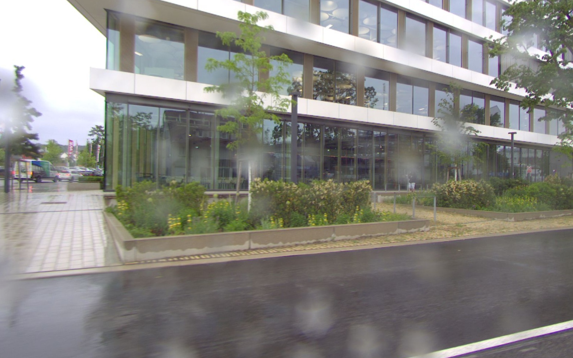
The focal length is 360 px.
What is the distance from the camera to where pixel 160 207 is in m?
10.1

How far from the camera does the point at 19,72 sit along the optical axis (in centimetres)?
2374

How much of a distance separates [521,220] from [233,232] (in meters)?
9.57

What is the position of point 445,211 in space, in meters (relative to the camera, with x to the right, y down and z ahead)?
(5.93, 1.15, 13.12)

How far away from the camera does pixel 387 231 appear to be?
8.74 meters

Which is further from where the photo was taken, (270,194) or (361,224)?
(270,194)

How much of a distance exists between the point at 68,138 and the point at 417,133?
74.6m

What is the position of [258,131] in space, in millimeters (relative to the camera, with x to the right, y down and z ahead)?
(-872, -1473, 11576)

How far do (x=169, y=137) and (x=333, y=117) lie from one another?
3607cm

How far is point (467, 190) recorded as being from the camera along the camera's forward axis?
15.6 m

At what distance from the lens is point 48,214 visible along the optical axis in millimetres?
9979

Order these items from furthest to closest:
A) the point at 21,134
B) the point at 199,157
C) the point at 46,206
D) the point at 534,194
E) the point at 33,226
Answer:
the point at 199,157
the point at 21,134
the point at 534,194
the point at 46,206
the point at 33,226

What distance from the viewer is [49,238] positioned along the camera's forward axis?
7303mm

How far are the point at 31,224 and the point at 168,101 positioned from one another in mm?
13620

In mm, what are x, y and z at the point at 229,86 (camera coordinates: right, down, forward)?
(-1728, -2724, 11082)

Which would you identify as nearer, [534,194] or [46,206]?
[46,206]

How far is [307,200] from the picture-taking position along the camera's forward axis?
391 inches

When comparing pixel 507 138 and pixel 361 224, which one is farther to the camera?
pixel 507 138

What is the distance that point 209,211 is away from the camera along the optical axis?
8.50 metres

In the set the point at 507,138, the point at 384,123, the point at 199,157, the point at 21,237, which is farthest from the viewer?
the point at 199,157

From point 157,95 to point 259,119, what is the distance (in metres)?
11.8

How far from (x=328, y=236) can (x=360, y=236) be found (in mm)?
862

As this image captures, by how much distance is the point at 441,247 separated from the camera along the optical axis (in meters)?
14.6
